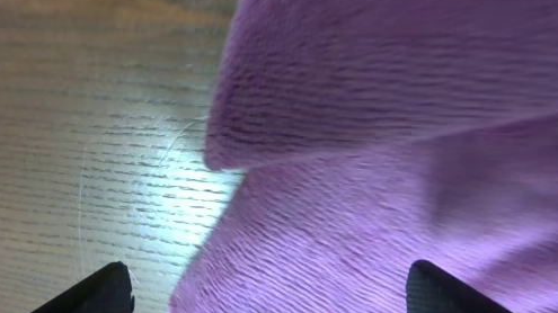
Please report the distance between the lens and the cloth seen at (418, 119). In centimeters, please. Format: JSON
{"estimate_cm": 11.1}
In image terms, is the cloth seen at (418, 119) left of the end effector? Format: JSON
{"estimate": false}
how far up or down should you move the gripper, in its own frame, to line up on the cloth seen at (418, 119)? In centimeters, please. Format: JSON Count down as positive.
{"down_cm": -3.5}
